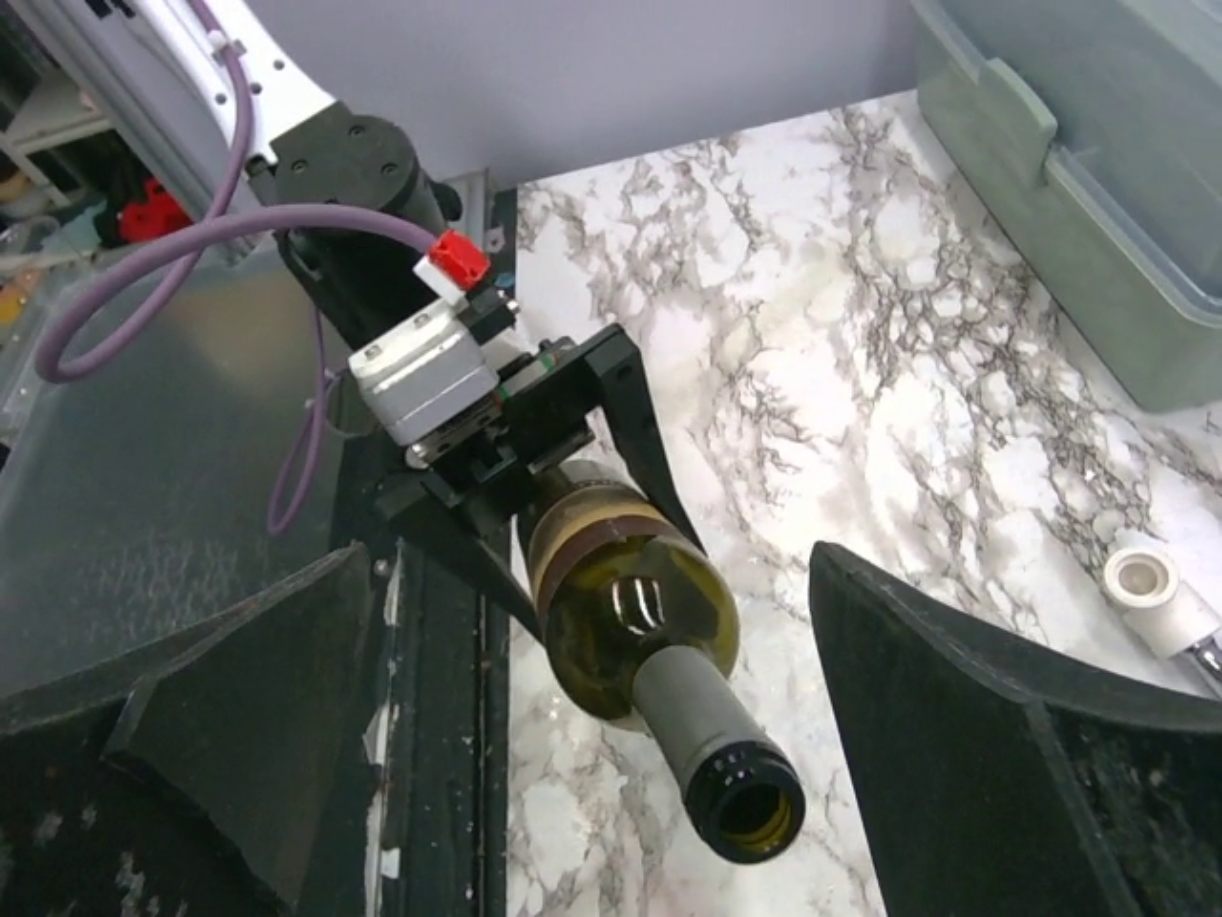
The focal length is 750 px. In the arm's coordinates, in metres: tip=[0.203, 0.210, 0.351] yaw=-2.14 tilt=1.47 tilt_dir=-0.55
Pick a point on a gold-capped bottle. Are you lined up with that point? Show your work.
Gold-capped bottle: at (638, 616)
Spot straight below the gripper: (657, 692)
Gap right in the image: about -0.009 m
Gap up in the image: about 0.032 m
Image right, in the arm's axes = (cos(yaw), sin(yaw)) = (cos(-2.14), sin(-2.14)) = (-0.539, -0.842)
Image up, in the arm's axes = (-sin(yaw), cos(yaw)) = (0.842, -0.539)
Move = gap right * image right + gap up * image up = -0.009 * (-0.539, -0.842) + 0.032 * (0.842, -0.539) = (0.032, -0.010) m
Target = tip + move = (0.203, 0.210) + (0.032, -0.010) = (0.235, 0.200) m
Length of the move = sqrt(0.032^2 + (-0.010)^2) = 0.034 m
Lined up (within 0.02 m)? 0.034 >= 0.02, so no
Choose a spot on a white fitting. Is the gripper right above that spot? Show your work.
White fitting: at (1159, 606)
Spot straight below the gripper: (657, 692)
Gap right in the image: about 0.240 m
Gap up in the image: about 0.089 m
Image right, in the arm's axes = (cos(yaw), sin(yaw)) = (cos(-2.14), sin(-2.14)) = (-0.539, -0.842)
Image up, in the arm's axes = (-sin(yaw), cos(yaw)) = (0.842, -0.539)
Move = gap right * image right + gap up * image up = 0.240 * (-0.539, -0.842) + 0.089 * (0.842, -0.539) = (-0.054, -0.250) m
Target = tip + move = (0.203, 0.210) + (-0.054, -0.250) = (0.149, -0.040) m
Length of the move = sqrt((-0.054)^2 + (-0.250)^2) = 0.256 m
Lined up (within 0.02 m)? 0.256 >= 0.02, so no
